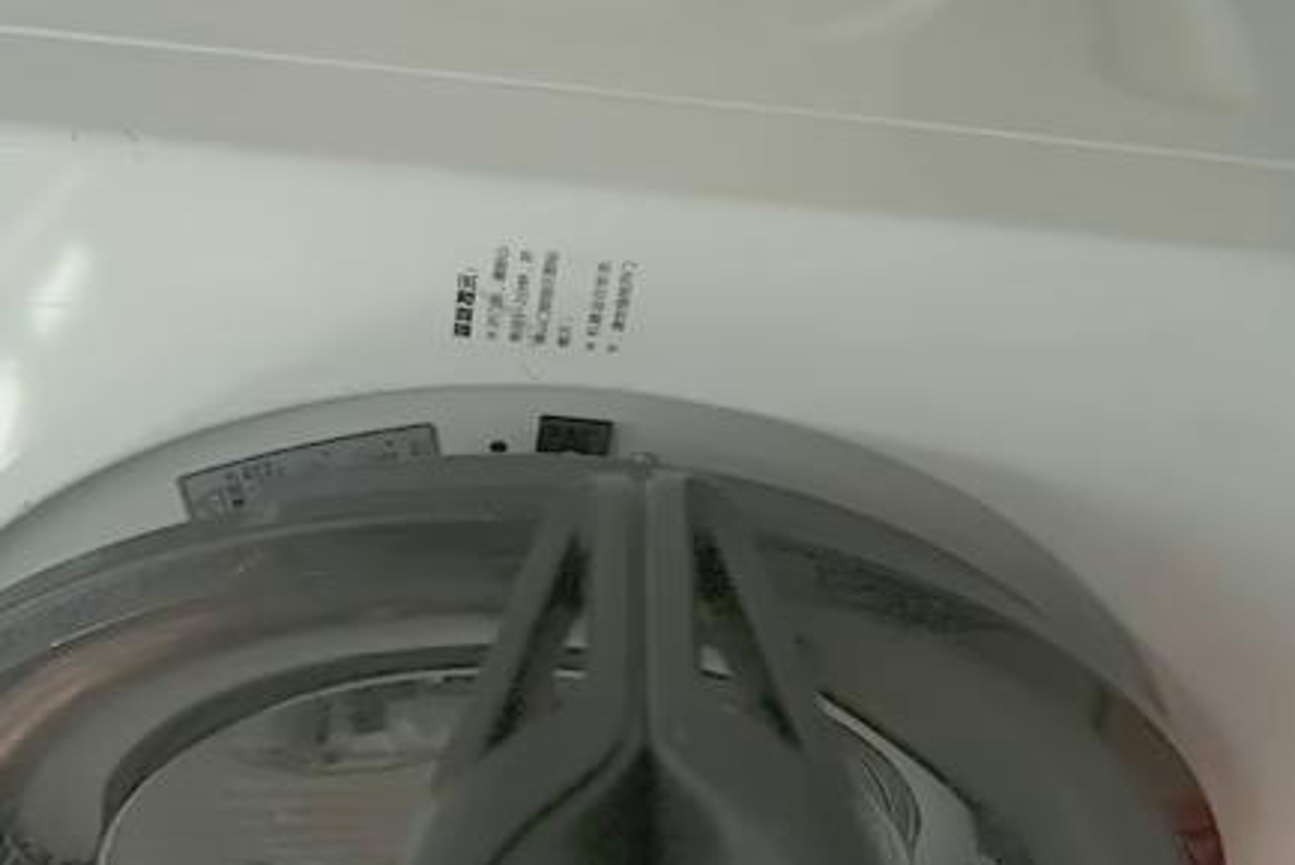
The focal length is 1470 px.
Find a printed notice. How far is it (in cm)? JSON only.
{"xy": [551, 294], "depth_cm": 41.0}
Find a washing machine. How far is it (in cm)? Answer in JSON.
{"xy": [61, 139], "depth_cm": 38.4}
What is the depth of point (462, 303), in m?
0.411
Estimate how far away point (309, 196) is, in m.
0.393
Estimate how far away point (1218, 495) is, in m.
0.452
